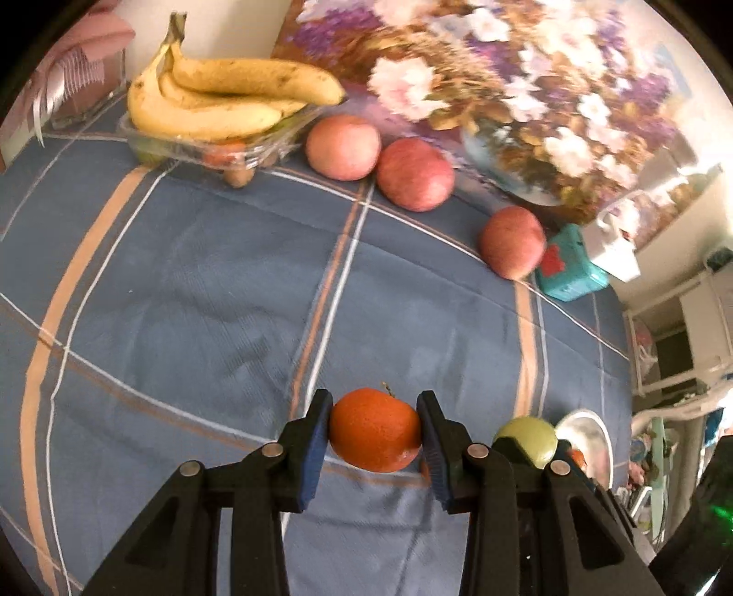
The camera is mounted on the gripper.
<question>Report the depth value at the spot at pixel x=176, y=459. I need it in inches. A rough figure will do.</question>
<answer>Estimated at 5 inches.</answer>
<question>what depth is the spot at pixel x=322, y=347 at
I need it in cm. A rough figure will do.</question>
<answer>Somewhere near 20 centimeters.</answer>
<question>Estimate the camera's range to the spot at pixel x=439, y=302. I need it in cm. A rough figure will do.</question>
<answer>It's 24 centimeters away.</answer>
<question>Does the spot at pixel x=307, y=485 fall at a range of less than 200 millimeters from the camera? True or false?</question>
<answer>true</answer>
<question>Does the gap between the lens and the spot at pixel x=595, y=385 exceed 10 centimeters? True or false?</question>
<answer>true</answer>
